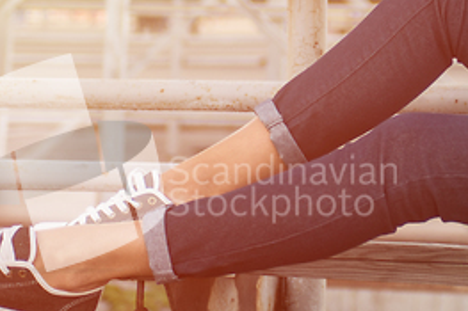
Estimate the camera's range to the vertical metal post at (296, 287). Report lengths in mm. Digits only.
1162

Quick one: depth of the rolled-up legging cuff at (157, 246)? Report lengths in mm. Digits only.
935

